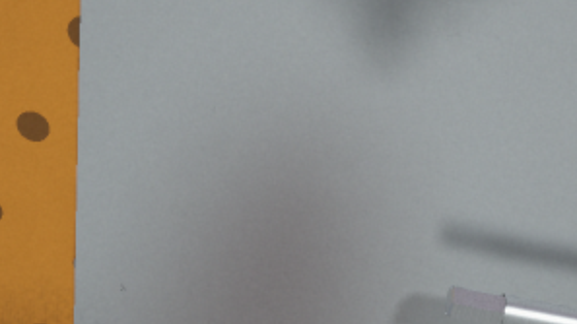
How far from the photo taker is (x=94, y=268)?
0.17m

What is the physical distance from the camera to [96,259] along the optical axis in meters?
0.16

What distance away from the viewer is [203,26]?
13.8cm

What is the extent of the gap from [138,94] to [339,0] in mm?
41

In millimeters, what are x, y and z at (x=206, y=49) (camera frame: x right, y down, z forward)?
(-14, -20, 140)

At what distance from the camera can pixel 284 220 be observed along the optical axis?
0.507 ft

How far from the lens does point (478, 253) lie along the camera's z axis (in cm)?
15.3

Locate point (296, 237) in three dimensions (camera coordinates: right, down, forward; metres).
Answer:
(0.002, 0.015, 0.156)

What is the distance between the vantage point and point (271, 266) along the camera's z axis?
0.16m

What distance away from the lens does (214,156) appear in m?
0.15

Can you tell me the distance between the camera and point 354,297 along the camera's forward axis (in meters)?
0.16

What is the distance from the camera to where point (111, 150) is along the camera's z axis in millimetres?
152

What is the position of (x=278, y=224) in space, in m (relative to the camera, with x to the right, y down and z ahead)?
(-0.002, 0.012, 0.155)
